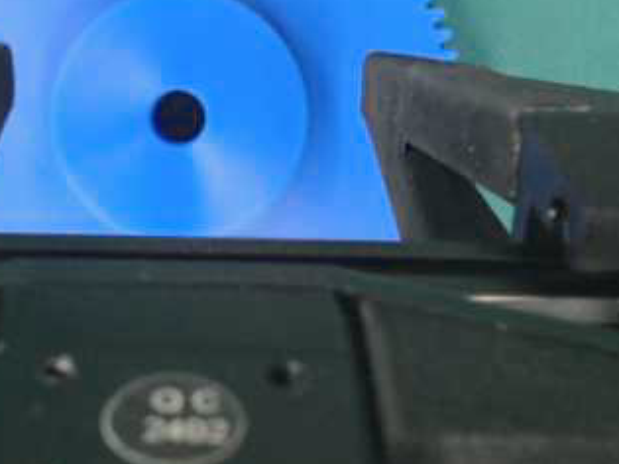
Seen from the camera, the point at [480, 278] lies at a depth of 12.8 cm.
In this image, the depth of the point at [401, 396] is roughly 9.1 cm.
Looking through the camera, the point at [238, 331] is about 9.4 cm away.
The range from the camera to the point at [148, 44] is 24.2 cm.
Along the optical axis, the point at [20, 6] is offset behind the point at [252, 423] by 15.7 cm.
